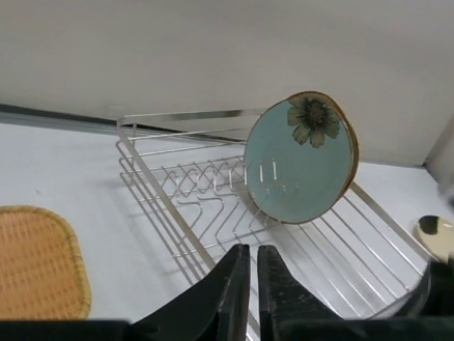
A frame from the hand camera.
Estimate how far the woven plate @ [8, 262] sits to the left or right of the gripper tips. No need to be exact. Left: 27 cm.
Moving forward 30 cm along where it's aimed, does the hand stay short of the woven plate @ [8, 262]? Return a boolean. False
